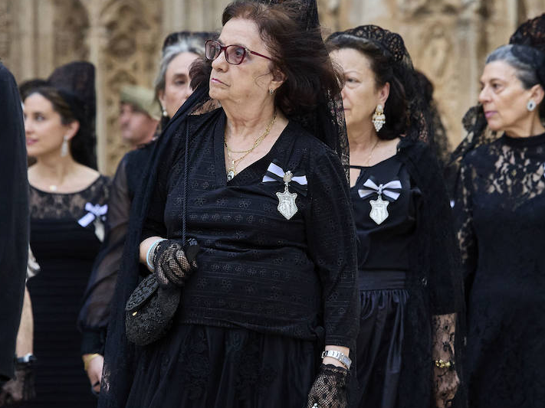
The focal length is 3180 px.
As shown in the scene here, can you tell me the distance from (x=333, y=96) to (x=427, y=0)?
10538mm

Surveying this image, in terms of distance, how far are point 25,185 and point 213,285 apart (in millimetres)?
688

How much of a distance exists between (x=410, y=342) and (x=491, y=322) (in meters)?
1.37

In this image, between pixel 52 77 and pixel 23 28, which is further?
pixel 23 28

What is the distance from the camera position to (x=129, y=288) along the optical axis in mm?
8965

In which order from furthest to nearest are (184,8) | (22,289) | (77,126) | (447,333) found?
(184,8)
(77,126)
(447,333)
(22,289)

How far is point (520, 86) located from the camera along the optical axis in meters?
13.0

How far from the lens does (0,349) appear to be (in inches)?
309

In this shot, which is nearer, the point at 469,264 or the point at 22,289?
the point at 22,289

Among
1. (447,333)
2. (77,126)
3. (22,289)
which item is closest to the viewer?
(22,289)

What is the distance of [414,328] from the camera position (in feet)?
37.5

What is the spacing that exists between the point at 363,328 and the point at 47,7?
9.34 m

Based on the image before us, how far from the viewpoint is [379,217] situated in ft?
37.8

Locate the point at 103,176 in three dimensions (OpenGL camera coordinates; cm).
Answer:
(-73, 12, -1378)

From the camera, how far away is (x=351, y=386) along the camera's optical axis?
8.77 metres

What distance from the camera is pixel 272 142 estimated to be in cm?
899

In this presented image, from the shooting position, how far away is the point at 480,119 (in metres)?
13.6

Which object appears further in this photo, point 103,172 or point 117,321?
point 103,172

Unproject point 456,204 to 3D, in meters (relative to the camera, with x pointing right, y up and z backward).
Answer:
(0.76, 0.00, -13.19)

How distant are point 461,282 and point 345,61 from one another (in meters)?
1.10

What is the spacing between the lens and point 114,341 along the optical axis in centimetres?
897

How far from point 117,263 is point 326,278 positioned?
3.43 m

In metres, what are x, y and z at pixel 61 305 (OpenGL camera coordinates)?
(-0.88, -0.42, -13.27)
